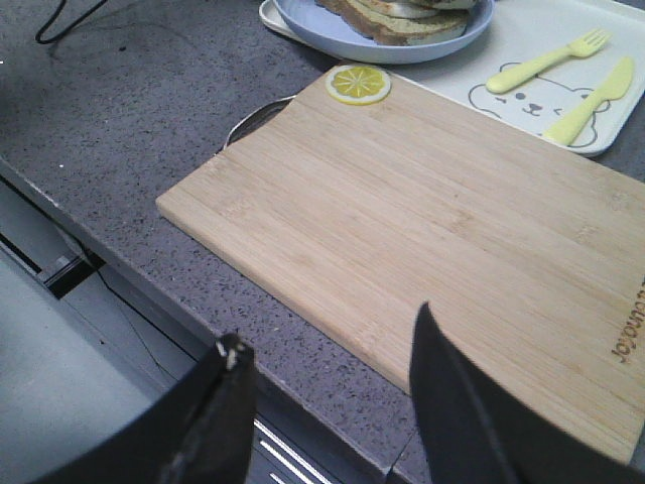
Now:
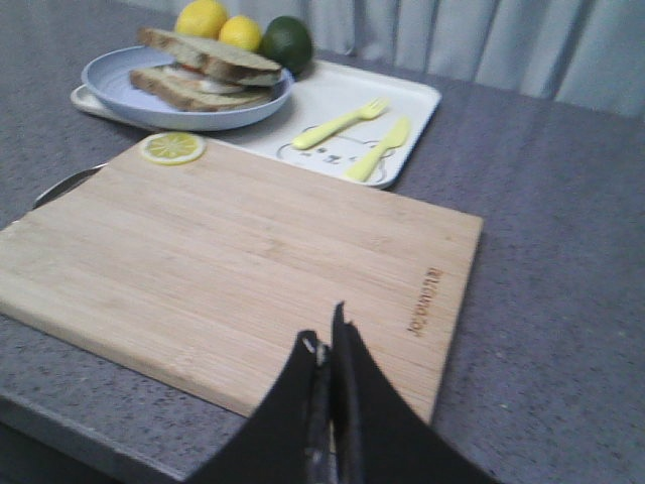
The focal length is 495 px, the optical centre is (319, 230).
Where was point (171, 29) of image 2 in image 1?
out of view
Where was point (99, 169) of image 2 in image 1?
[287, 103]
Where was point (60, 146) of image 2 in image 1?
[249, 69]
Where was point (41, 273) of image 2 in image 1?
[239, 217]
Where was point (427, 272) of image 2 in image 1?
[642, 281]
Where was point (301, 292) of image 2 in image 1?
[491, 281]
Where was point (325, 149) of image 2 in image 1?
[524, 95]
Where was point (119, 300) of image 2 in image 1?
[308, 258]
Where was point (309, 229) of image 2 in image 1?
[503, 203]
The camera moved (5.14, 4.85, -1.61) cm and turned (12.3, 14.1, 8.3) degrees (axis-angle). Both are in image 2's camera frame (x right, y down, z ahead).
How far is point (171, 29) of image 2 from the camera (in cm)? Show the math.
Same point in image 1: out of view, so can't triangulate
Depth ≈ 78.7 cm
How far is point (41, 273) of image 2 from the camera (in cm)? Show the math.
Same point in image 1: (239, 217)
Lens distortion: small
Without the rotation = (239, 217) rotated by (-12.3, -14.1, -8.3) degrees = (110, 350)
Parallax in y = 350 - 273 = 77 px
Pixels from centre = 350 - 230 = 120 px
Depth = (focal length * move down - pixels from centre * move ahead) / parallax = (495 * 4.85 - 120 * (-1.61)) / 77 = (2400.75 - (-193.2)) / 77 = 2593.95 / 77 = 33.7 cm
